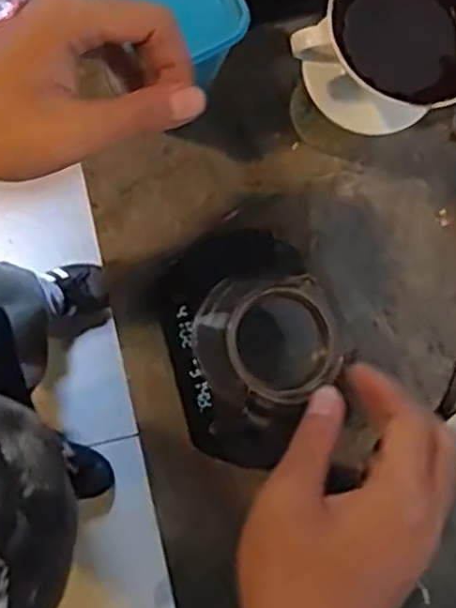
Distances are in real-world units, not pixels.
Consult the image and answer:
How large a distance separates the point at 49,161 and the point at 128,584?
126.3 cm

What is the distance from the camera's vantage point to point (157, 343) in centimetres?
59.7

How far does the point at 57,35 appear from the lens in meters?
0.289

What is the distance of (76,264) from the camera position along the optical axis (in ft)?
4.945

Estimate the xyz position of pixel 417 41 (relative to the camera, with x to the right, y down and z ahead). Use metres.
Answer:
(0.130, -0.181, 0.482)

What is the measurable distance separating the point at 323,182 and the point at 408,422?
1.021ft

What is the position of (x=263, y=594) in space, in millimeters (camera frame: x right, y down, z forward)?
(13, 125, 349)

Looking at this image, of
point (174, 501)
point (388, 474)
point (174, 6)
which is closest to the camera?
point (388, 474)

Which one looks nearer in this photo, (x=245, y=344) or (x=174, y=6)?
(x=174, y=6)

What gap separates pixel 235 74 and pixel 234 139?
6.4cm

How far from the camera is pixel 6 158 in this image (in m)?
0.310

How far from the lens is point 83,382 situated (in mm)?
1507

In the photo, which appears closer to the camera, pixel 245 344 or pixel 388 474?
pixel 388 474

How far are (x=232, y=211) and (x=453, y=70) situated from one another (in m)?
0.219

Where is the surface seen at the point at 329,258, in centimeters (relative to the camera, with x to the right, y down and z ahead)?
(8.7, -4.3, 63.9)

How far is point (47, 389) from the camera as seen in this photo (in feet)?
4.823

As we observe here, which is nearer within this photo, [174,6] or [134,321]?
[174,6]

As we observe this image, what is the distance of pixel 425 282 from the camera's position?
638mm

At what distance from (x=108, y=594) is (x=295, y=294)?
110.7 cm

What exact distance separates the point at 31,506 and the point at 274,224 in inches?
11.86

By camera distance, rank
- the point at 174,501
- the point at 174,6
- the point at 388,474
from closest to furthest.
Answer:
the point at 388,474
the point at 174,6
the point at 174,501

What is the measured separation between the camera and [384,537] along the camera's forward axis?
0.339m

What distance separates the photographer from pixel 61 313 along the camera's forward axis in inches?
57.14
